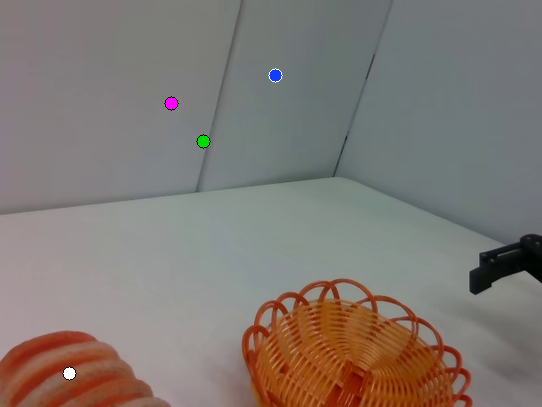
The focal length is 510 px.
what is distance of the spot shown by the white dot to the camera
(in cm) 21.8 cm
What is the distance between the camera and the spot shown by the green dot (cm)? 57.2 cm
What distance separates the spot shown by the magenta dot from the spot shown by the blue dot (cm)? 16.7 cm
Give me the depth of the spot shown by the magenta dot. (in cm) 51.2 cm
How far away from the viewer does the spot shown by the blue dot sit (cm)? 62.9 cm
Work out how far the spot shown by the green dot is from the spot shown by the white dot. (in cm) 38.2 cm
